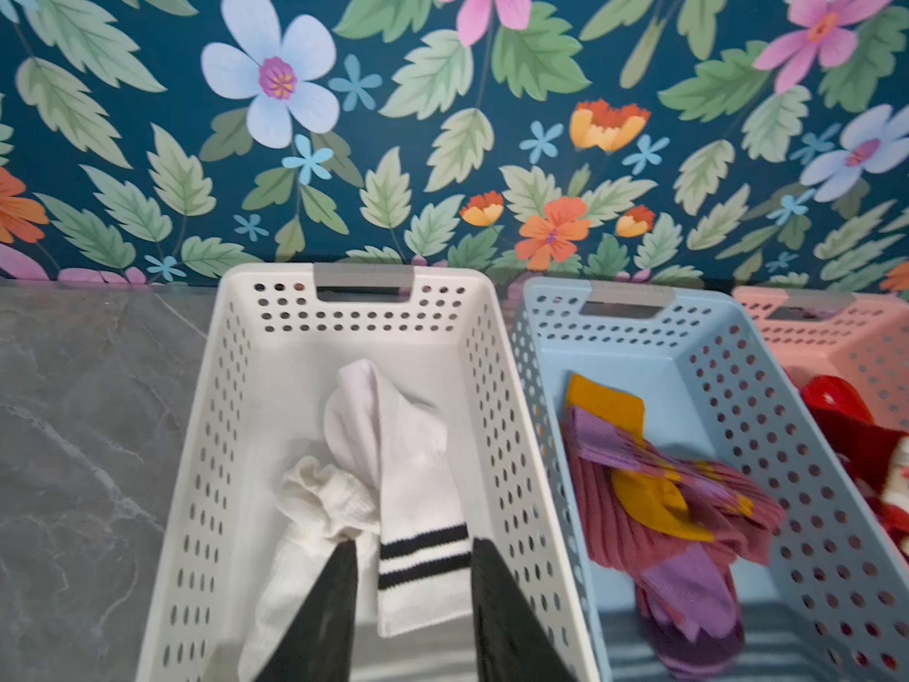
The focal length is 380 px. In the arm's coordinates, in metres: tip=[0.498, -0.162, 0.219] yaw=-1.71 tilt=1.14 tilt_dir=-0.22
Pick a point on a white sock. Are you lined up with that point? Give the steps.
White sock: pixel (384, 436)
Spot straight below the gripper: (372, 621)
Offset right in the picture ≈ -0.004 m
Offset up in the picture ≈ 0.090 m
Picture right, in the arm's axes = (cos(yaw), sin(yaw)) = (cos(-1.71), sin(-1.71)) = (-0.139, -0.990)
Picture up, in the arm's axes = (-sin(yaw), cos(yaw)) = (0.990, -0.139)
Move = offset right × picture right + offset up × picture up = -0.004 × (-0.139, -0.990) + 0.090 × (0.990, -0.139) = (0.090, -0.009) m
Goal = tip + move = (0.498, -0.162) + (0.090, -0.009) = (0.588, -0.171) m
Length of the move = √(0.090² + (-0.009)²) = 0.090 m
Lined up (within 0.02 m)? 0.090 ≥ 0.02, so no
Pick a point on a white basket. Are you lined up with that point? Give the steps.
White basket: pixel (282, 337)
Spot straight below the gripper: (372, 621)
Offset right in the picture ≈ -0.096 m
Offset up in the picture ≈ 0.193 m
Picture right, in the arm's axes = (cos(yaw), sin(yaw)) = (cos(-1.71), sin(-1.71)) = (-0.139, -0.990)
Picture up, in the arm's axes = (-sin(yaw), cos(yaw)) = (0.990, -0.139)
Move = offset right × picture right + offset up × picture up = -0.096 × (-0.139, -0.990) + 0.193 × (0.990, -0.139) = (0.204, 0.068) m
Goal = tip + move = (0.498, -0.162) + (0.204, 0.068) = (0.702, -0.094) m
Length of the move = √(0.204² + 0.068²) = 0.215 m
Lined up (within 0.02 m)? 0.215 ≥ 0.02, so no
